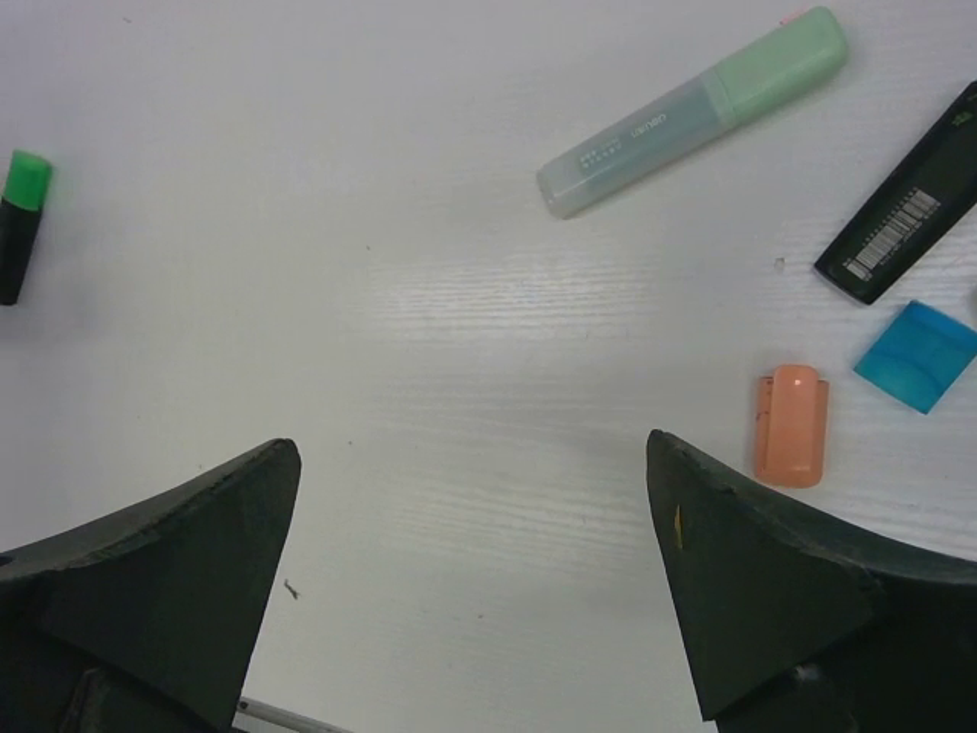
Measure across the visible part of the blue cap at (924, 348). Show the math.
Physical size ≈ 3.1 cm
Endpoints: (888, 393), (950, 318)
Size in pixels = √((950 − 888)² + (393 − 318)²) = 97 px
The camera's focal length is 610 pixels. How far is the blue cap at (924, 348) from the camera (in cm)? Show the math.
Distance = focal length × physical size / size in pixels = 610 × 3.1 / 97 = 19.5 cm
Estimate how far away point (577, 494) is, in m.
0.26
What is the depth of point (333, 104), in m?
0.30
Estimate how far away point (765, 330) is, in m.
0.23
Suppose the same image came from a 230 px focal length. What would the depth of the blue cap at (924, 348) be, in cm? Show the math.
Distance = focal length × physical size / size in pixels = 230 × 3.1 / 97 = 7.4 cm
